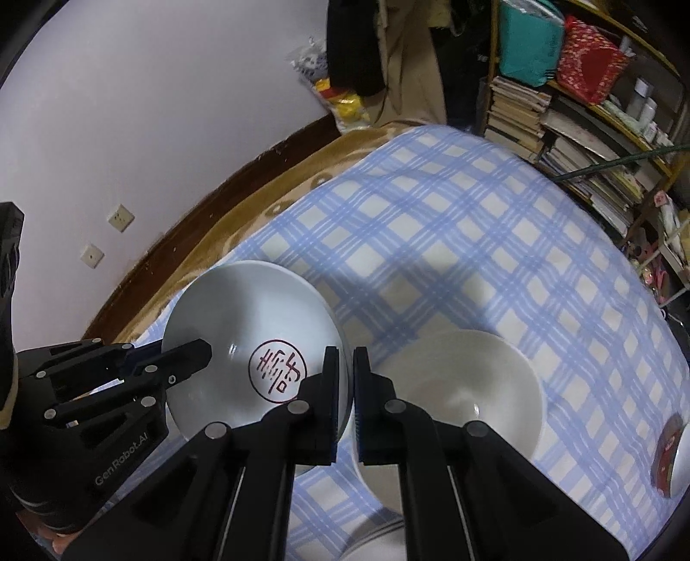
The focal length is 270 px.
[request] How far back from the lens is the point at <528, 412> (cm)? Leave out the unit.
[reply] 13.8
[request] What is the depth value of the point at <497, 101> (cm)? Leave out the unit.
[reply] 59.6
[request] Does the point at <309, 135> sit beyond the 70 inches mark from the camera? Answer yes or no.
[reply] no
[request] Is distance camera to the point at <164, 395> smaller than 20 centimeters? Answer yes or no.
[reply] yes
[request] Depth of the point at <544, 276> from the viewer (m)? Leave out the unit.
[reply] 0.223
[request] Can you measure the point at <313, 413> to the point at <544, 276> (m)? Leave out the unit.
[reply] 0.270
